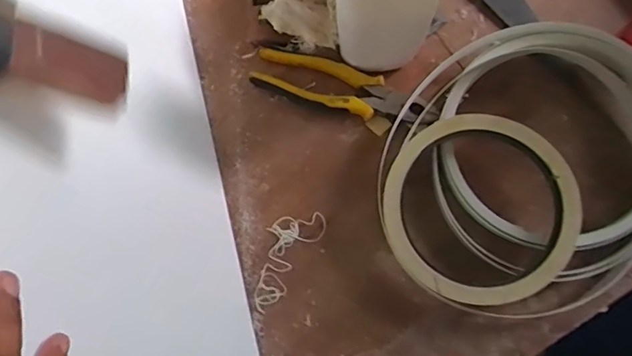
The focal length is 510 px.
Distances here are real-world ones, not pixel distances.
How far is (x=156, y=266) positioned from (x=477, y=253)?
12.94 inches

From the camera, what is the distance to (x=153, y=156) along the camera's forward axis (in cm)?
54.3

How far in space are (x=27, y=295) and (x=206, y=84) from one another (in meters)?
0.289

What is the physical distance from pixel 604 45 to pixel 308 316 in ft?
1.357

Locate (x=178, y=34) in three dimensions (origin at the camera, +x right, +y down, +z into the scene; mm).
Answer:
(-156, -162, 576)

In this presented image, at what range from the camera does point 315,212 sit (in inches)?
21.77

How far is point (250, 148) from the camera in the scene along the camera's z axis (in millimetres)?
579

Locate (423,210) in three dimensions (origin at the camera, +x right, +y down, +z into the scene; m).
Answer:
(0.120, 0.036, 0.567)

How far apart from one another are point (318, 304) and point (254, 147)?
18.7 cm

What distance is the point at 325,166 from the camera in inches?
22.16

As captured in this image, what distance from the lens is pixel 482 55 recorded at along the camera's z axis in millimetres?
555

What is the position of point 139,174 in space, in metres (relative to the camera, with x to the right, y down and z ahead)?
(-0.186, -0.003, 0.537)

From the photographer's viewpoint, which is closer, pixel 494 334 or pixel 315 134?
pixel 494 334

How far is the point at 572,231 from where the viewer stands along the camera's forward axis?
1.634 feet

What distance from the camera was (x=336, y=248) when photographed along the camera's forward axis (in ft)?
1.792

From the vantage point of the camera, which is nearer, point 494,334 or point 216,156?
point 494,334

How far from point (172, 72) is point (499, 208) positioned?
376mm

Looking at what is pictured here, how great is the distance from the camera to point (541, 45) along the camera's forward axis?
1.811ft

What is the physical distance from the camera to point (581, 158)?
0.554 meters

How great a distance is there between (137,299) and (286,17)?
335 mm
